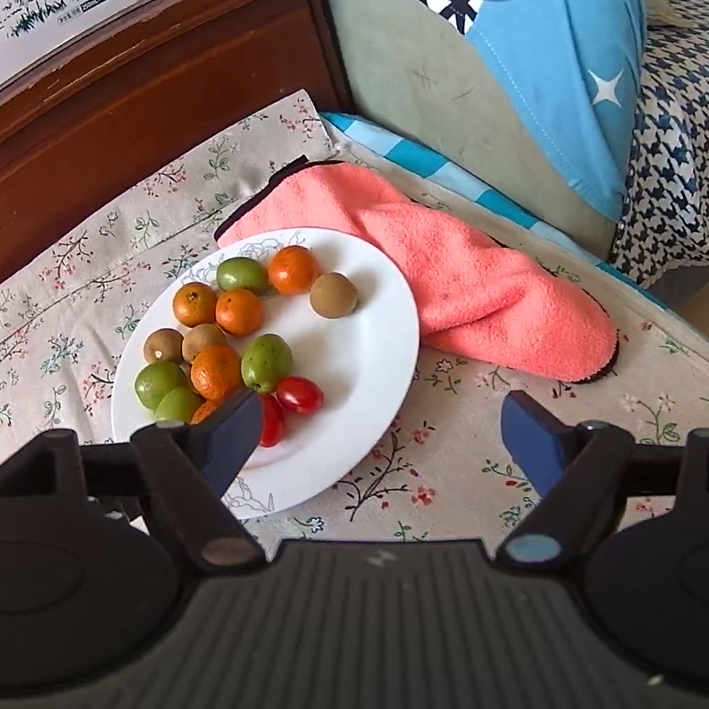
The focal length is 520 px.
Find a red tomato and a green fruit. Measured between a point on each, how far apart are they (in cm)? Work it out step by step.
Red tomato: at (296, 394), depth ≈ 26.5 cm
Green fruit: at (265, 363), depth ≈ 27.5 cm
Difference in the image plane ≈ 2.3 cm
Depth difference = 27.5 − 26.5 = 1.0 cm
Straight-line distance = √(difference in the image plane² + depth difference²) = √(2.3² + 1.0²) = 2.5 cm
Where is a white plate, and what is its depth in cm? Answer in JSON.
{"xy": [361, 356], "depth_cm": 28.6}
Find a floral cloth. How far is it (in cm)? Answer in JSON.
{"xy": [30, 363], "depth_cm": 36.2}
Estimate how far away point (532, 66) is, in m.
0.280
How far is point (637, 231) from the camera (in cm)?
38.7
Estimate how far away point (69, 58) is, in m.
0.348
